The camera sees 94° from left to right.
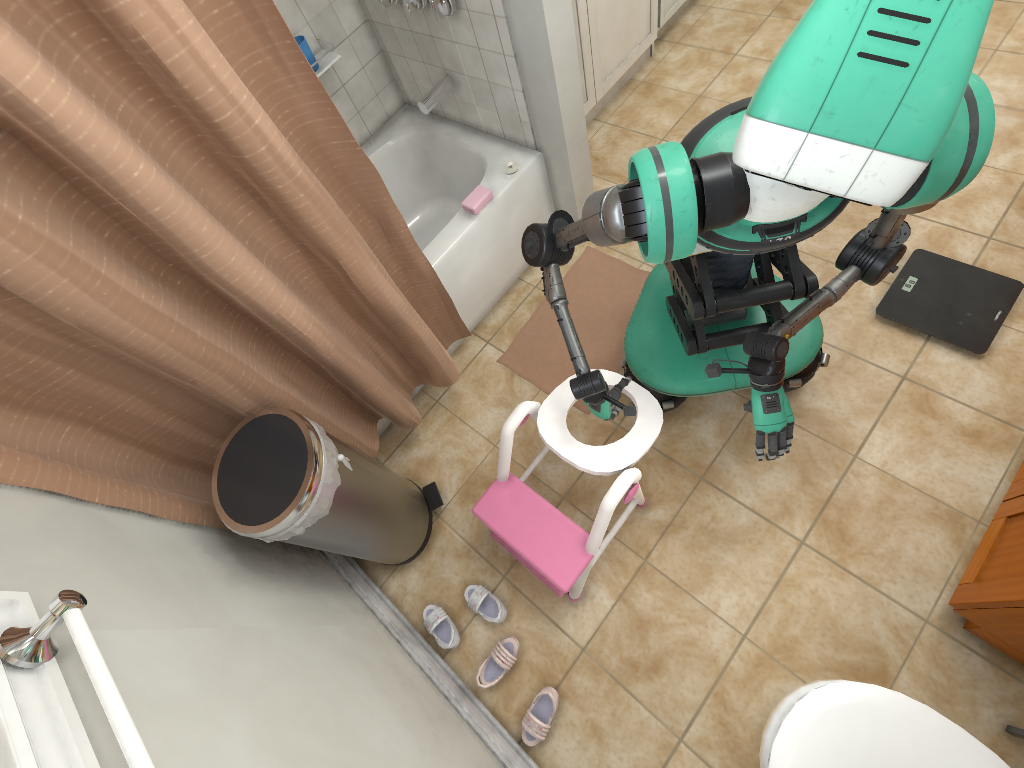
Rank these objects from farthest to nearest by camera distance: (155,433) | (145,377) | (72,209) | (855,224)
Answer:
1. (855,224)
2. (155,433)
3. (145,377)
4. (72,209)

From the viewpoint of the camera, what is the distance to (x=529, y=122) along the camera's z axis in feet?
5.273

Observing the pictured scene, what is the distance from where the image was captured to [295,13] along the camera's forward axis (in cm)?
157.0

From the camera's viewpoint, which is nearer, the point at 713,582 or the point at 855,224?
the point at 713,582

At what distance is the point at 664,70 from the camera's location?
2318 mm

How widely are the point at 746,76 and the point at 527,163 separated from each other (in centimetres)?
127.4

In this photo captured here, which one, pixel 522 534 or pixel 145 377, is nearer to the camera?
pixel 145 377

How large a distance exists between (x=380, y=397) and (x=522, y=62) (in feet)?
3.559

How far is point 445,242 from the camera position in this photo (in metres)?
1.615

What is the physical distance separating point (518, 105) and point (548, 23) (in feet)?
1.040

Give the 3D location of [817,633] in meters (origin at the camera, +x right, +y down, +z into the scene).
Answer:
(0.791, 0.646, 1.238)

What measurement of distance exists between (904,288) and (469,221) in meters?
1.437

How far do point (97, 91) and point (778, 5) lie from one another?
2856 millimetres

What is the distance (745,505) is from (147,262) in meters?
1.582

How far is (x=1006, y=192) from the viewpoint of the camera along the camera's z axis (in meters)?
1.627

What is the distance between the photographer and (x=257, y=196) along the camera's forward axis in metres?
0.963

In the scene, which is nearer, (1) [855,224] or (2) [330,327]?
(2) [330,327]

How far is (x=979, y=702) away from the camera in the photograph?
111.0cm

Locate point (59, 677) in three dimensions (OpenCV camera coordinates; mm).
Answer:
(-524, 340, 554)

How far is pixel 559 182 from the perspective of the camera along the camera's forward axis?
1.775 metres

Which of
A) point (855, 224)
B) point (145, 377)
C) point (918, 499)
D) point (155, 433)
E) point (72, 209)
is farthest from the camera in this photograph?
point (855, 224)

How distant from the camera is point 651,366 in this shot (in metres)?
1.390

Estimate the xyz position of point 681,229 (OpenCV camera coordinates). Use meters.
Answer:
(0.270, -0.246, 0.761)
